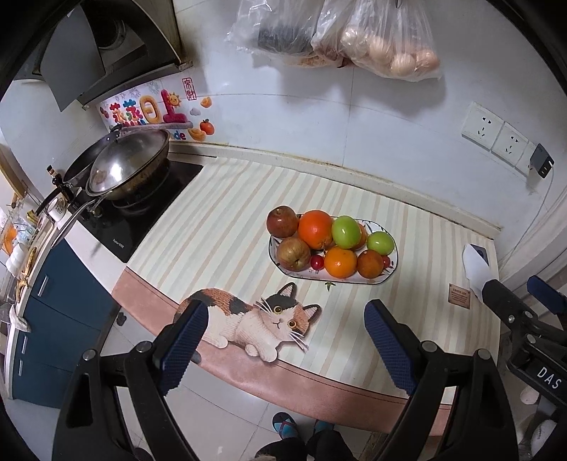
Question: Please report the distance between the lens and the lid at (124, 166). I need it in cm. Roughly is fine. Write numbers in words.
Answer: forty-four centimetres

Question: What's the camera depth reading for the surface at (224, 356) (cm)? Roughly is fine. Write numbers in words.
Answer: thirty-five centimetres

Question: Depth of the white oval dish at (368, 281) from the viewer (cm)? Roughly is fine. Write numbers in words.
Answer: forty centimetres

